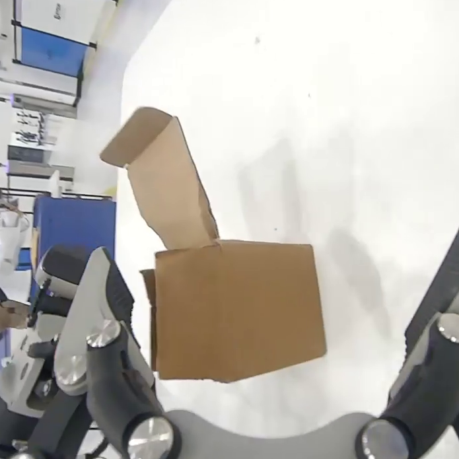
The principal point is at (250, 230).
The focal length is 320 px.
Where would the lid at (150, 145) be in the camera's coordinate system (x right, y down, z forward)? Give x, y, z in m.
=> (-0.076, -0.057, 0.214)
